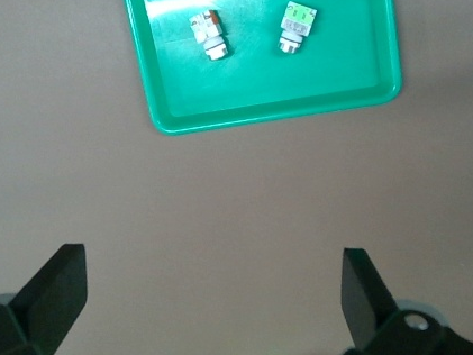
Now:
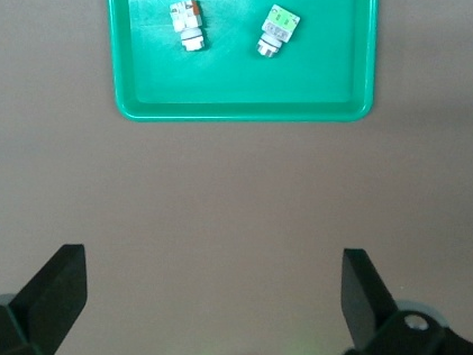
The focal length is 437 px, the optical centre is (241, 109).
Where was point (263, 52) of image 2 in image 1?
[285, 49]
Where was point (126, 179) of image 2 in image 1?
[171, 193]
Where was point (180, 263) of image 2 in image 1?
[235, 269]
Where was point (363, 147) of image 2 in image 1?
[399, 128]
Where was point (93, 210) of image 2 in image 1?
[145, 228]
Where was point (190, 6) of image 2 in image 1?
[208, 16]
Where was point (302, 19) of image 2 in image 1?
[319, 11]
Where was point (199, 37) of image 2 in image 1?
[221, 45]
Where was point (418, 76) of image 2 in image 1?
[444, 49]
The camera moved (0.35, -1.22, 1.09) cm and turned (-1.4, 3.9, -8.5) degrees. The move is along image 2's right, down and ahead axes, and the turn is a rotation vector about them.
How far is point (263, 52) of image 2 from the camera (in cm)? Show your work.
Match in image 1: (285, 49)
Lens distortion: small
Without the rotation = (285, 49) rotated by (1.4, -3.9, 8.5) degrees = (264, 43)
Shift in y = 43 - 52 = -9 px, too small to triangulate
Estimated depth: about 54.9 cm
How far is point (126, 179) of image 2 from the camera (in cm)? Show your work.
Match in image 1: (171, 193)
Lens distortion: small
Without the rotation = (171, 193) rotated by (1.4, -3.9, 8.5) degrees = (130, 170)
Shift in y = 170 - 179 = -9 px, too small to triangulate
Estimated depth: about 63.5 cm
